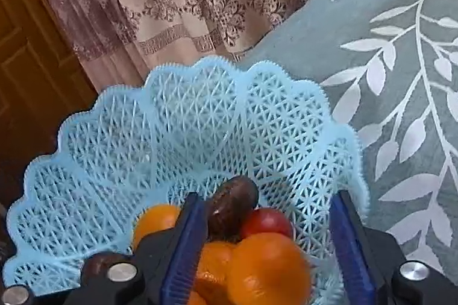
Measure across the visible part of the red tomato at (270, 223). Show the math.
Physical span ≈ 2.5 cm
Endpoints: (243, 223), (290, 223)
Span in the image = 290 - 243 = 47 px
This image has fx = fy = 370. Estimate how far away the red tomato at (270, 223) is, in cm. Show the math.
Distance from the camera = focal length × physical span / span in the image = 370 × 2.5 / 47 = 19.7 cm
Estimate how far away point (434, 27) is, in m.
0.298
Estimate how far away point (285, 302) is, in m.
0.134
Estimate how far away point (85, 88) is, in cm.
166.9
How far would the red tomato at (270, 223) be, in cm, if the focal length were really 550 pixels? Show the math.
Distance from the camera = focal length × physical span / span in the image = 550 × 2.5 / 47 = 29.3 cm
